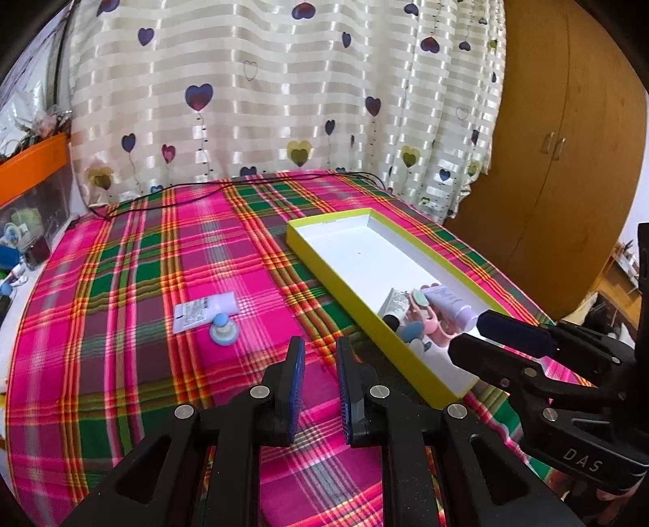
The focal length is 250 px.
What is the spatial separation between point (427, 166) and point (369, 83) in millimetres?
400

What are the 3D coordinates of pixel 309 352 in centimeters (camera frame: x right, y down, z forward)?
(-1.2, 6.5, 21.6)

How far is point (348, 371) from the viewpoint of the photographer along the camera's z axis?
0.09 m

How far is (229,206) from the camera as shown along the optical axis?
419 mm

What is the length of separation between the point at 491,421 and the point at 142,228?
541mm

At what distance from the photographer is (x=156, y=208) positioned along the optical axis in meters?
0.39

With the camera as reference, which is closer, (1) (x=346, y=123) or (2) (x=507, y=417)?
(2) (x=507, y=417)

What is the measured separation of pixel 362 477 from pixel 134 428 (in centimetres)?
17.9

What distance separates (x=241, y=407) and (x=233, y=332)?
0.14 m

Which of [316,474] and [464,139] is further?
[464,139]

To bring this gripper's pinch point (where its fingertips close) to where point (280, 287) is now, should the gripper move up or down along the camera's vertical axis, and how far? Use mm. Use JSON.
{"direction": "up", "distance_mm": 25}

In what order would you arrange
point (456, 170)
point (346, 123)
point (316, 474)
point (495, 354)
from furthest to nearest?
point (456, 170) → point (346, 123) → point (316, 474) → point (495, 354)

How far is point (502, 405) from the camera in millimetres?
178

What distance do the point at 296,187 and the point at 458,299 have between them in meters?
0.41

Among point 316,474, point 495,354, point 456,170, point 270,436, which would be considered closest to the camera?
point 270,436

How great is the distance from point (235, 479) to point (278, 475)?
0.406 feet

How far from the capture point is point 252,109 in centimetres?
46.6

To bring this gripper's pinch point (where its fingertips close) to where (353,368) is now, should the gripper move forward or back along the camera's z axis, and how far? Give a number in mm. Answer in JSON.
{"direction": "back", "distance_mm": 38}

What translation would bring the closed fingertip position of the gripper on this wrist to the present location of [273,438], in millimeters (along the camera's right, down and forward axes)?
(-15, 16, -64)

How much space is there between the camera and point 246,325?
0.23 m

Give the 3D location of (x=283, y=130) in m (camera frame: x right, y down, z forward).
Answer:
(-0.099, -0.371, 0.544)

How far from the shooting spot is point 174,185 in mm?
456

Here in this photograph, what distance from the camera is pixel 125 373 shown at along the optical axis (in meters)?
0.16

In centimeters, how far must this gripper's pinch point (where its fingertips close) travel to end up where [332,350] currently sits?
9.5

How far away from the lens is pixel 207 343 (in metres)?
0.20

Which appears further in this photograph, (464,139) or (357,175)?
(464,139)

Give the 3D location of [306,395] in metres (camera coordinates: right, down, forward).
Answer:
(-0.013, 0.093, 0.184)
